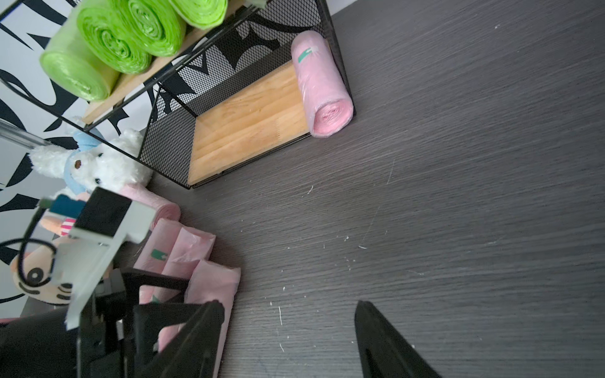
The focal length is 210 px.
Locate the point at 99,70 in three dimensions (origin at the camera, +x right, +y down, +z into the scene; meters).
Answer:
(-0.188, -0.110, 0.207)

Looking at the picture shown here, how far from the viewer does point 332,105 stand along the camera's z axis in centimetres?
23.2

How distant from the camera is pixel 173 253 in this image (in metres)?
0.267

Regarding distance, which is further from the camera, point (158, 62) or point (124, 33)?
point (158, 62)

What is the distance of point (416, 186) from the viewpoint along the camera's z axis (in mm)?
205

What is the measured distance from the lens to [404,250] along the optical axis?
0.627ft

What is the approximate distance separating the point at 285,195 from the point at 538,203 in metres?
0.227

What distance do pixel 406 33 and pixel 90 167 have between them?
1.791 ft

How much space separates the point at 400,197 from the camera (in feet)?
0.684

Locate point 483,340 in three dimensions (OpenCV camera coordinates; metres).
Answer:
(0.136, 0.098, 0.149)

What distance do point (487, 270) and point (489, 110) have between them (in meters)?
0.139

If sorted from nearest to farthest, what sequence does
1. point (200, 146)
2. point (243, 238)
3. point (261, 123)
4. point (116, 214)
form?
point (116, 214)
point (243, 238)
point (261, 123)
point (200, 146)

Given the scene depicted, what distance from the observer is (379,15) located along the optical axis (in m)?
0.317

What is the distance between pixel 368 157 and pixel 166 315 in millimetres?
240

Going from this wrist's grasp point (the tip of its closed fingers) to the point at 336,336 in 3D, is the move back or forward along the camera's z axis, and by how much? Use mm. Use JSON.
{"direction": "forward", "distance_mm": 96}

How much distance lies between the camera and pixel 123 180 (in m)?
0.390

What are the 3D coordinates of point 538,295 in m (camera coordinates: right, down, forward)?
(0.169, 0.067, 0.145)

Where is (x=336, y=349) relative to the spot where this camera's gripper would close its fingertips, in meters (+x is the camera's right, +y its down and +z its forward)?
(0.039, 0.081, 0.093)

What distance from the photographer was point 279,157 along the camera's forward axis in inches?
12.04

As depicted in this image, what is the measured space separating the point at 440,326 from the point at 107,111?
0.378 m

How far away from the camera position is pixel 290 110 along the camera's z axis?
1.008ft

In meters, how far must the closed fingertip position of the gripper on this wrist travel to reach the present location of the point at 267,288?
0.156

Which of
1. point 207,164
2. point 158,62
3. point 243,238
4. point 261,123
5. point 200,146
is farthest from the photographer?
point 200,146

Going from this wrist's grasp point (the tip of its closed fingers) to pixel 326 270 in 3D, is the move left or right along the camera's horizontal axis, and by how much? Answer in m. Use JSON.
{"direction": "right", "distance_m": 0.035}

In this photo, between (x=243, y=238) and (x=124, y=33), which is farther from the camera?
(x=243, y=238)

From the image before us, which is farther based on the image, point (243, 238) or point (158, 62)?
point (243, 238)

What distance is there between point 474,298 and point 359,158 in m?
0.151
